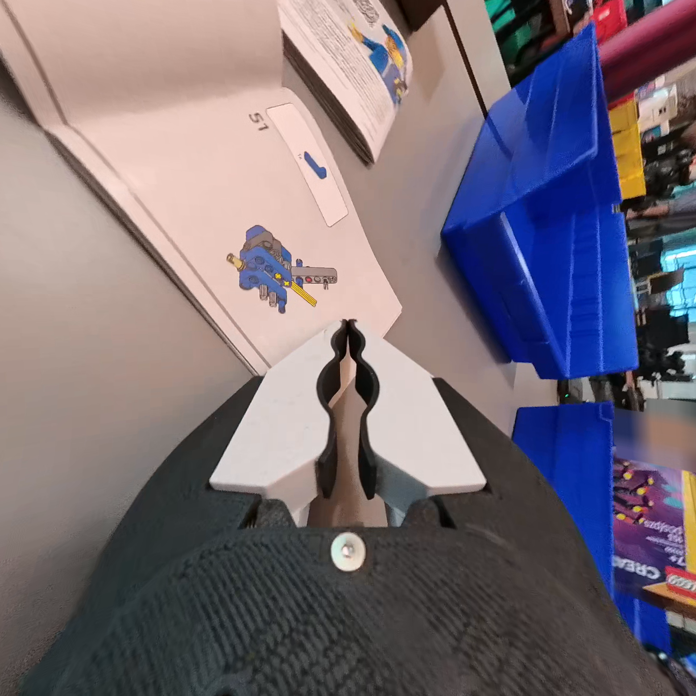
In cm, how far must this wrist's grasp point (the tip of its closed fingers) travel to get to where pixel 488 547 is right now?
11.6

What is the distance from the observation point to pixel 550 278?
37.8 centimetres

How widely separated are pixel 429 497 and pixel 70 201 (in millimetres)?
127

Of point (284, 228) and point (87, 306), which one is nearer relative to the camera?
point (87, 306)

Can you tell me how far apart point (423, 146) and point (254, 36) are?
0.162m

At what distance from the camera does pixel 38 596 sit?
75 mm

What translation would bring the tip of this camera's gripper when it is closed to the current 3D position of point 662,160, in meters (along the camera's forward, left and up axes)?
(1.467, -1.742, 1.026)

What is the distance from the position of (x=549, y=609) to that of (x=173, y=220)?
0.136m

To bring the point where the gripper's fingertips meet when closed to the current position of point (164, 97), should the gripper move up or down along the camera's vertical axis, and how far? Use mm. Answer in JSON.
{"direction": "up", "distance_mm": 74}

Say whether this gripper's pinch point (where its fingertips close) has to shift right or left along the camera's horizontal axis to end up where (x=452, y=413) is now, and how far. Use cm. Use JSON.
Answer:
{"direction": "right", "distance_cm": 2.9}

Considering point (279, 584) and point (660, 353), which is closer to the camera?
point (279, 584)

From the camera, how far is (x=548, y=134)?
212 millimetres

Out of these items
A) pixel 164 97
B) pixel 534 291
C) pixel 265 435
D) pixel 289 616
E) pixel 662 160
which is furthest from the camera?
pixel 662 160

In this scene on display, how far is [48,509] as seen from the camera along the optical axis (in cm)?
7.8

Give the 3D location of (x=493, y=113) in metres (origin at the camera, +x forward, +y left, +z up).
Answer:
(0.337, -0.168, 0.271)

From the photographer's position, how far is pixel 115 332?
0.091 m

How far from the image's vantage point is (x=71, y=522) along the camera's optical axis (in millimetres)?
80

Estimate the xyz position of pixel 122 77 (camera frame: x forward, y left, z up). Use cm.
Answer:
(9.2, 7.1, 8.6)

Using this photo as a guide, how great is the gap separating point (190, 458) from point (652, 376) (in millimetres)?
3479

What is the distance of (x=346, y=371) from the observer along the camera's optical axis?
0.510ft

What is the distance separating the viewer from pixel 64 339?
0.271ft

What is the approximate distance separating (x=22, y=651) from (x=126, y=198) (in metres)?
0.125

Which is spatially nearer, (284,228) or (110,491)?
(110,491)

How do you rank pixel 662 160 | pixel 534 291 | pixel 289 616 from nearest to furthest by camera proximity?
pixel 289 616, pixel 534 291, pixel 662 160

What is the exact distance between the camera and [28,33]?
0.245ft

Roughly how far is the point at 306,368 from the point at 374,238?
0.390 ft

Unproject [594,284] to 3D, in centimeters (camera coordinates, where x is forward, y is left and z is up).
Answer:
(34.0, -28.7, 7.4)
